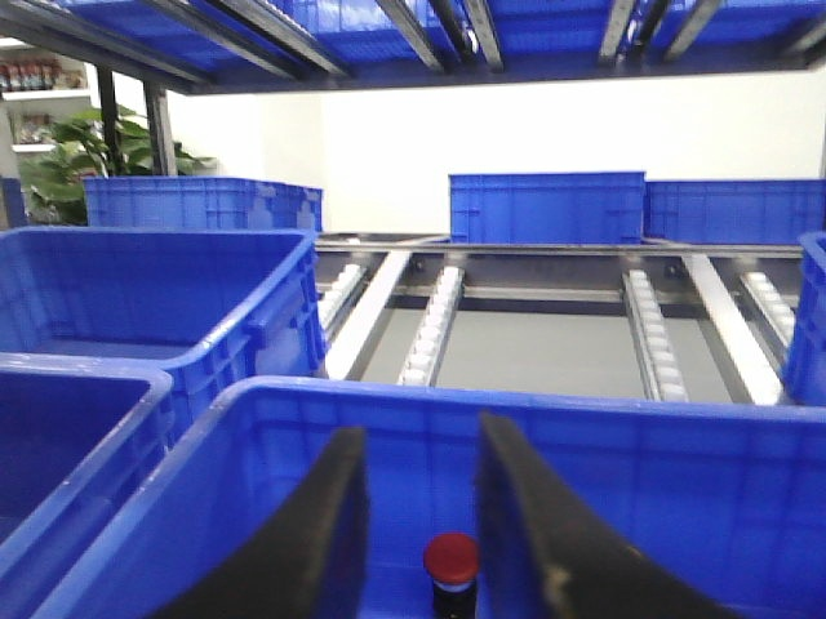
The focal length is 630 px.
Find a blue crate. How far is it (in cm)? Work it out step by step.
Location: (494, 206)
Edge pixels: (451, 208), (642, 208)
Apparent size = 642 − 451 = 191 px
Physical size ≈ 42.4 cm
Distance from the camera = focal length × physical size ÷ apparent size = 630 × 42.4 ÷ 191 = 139.9 cm
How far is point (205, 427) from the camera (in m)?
0.419
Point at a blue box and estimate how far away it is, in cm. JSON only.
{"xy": [689, 212], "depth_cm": 171.2}
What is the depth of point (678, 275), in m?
1.045
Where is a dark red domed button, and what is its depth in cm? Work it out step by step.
Location: (452, 553)
Edge pixels: (451, 533), (451, 583)
Apparent size = 583 − 533 = 50 px
Physical size ≈ 3.2 cm
Distance from the camera = focal length × physical size ÷ apparent size = 630 × 3.2 ÷ 50 = 40.3 cm
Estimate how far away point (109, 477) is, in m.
0.398
